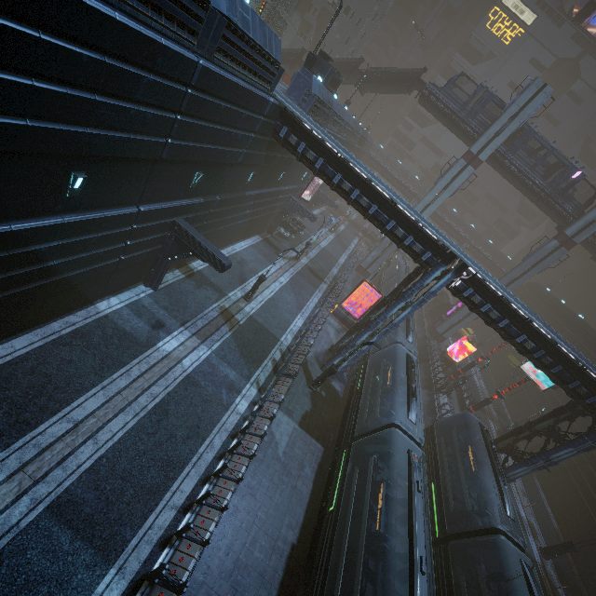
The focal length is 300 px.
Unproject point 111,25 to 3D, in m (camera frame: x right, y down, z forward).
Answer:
(-4.31, -6.29, 6.89)

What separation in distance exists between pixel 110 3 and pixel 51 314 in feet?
37.9

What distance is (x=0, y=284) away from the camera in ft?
30.9

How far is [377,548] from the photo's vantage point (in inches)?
414

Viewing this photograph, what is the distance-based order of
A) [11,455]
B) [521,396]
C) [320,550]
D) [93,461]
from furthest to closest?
[521,396] > [320,550] > [93,461] > [11,455]

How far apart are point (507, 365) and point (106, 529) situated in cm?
5351

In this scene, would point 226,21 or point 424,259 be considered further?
point 424,259

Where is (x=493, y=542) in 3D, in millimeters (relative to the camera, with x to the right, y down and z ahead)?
(9293, 11645, 14195)

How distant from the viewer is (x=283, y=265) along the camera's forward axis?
99.1ft

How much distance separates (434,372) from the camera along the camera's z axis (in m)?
34.2

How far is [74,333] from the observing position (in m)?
13.4

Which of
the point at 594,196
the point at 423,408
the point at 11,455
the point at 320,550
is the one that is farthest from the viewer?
the point at 594,196

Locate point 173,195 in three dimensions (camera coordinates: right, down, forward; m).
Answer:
(-5.89, -4.88, 14.12)

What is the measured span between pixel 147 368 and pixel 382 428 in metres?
12.1

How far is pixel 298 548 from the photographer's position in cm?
1286

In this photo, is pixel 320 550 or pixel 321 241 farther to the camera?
pixel 321 241

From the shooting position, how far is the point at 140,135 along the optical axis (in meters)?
9.87

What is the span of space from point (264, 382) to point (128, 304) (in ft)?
28.8

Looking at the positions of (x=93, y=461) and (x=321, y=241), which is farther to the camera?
(x=321, y=241)

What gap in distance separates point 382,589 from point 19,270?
16.5m

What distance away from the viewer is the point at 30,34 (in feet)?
19.2

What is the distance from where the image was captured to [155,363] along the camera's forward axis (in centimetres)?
1479

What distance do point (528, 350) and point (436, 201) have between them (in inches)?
956
